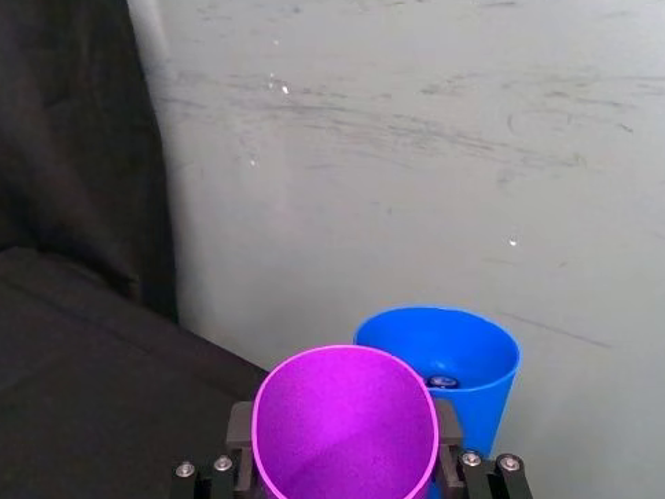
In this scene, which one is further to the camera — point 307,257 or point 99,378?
point 307,257

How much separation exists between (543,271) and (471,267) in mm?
82

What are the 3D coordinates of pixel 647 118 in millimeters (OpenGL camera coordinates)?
(262, 109, -461)

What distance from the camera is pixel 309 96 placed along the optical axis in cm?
69.0

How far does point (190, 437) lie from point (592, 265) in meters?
0.407

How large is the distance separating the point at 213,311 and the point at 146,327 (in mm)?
516

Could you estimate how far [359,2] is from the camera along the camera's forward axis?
59.0 centimetres

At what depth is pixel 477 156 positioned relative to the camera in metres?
0.572

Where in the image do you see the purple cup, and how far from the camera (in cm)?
(345, 444), 17.7 cm

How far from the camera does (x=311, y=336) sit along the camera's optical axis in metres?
0.894

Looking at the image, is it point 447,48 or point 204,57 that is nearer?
point 447,48

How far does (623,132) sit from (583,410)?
31.2 cm

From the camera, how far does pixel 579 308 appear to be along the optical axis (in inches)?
22.37

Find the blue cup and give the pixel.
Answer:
(448, 349)

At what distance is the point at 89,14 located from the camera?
68.9 cm

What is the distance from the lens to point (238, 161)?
2.747ft

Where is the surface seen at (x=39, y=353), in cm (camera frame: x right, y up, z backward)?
(-29.3, -10.5, -52.3)

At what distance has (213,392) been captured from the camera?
0.462m

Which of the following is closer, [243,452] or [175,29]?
[243,452]
